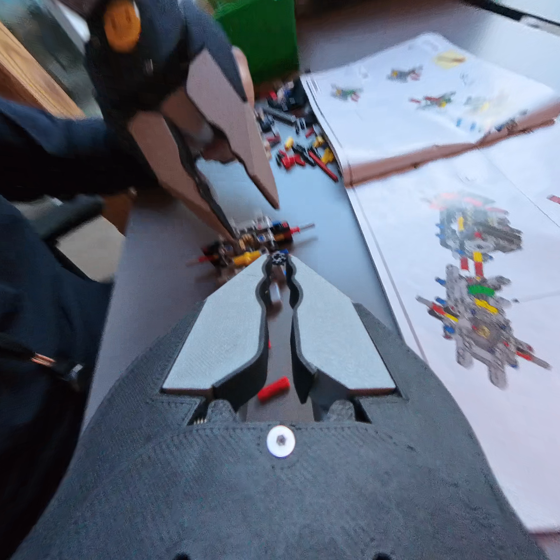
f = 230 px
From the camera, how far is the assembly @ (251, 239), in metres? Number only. 0.227
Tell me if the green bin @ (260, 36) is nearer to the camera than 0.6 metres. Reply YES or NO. YES
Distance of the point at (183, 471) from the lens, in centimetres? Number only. 4.5
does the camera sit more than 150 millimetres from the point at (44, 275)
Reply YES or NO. YES
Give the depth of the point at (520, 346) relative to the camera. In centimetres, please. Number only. 14.3
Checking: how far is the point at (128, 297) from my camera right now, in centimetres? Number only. 26.5
